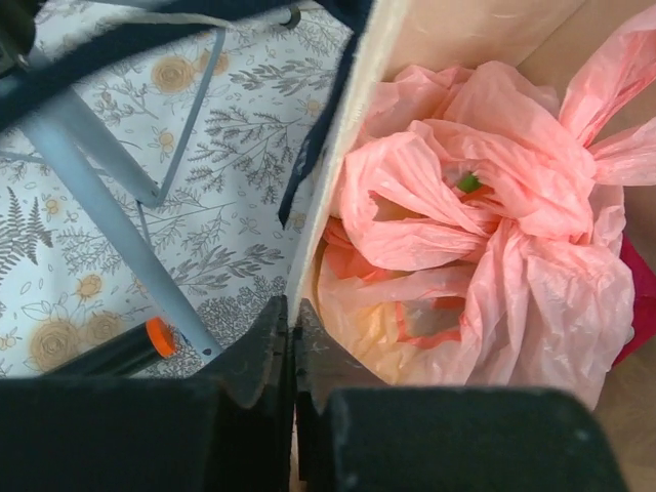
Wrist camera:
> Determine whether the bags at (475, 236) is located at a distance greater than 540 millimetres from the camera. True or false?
false
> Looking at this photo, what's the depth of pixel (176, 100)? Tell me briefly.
The camera's distance to pixel (176, 100) comes out to 402 millimetres.
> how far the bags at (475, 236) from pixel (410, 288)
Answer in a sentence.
As the crow flies, the bags at (475, 236) to pixel (410, 288) is 44 millimetres.
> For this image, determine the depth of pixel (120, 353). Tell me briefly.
Pixel (120, 353) sits 327 millimetres from the camera.
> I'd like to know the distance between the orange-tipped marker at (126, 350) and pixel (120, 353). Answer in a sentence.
The actual distance between the orange-tipped marker at (126, 350) and pixel (120, 353) is close to 5 millimetres.
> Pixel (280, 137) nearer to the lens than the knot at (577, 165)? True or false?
false
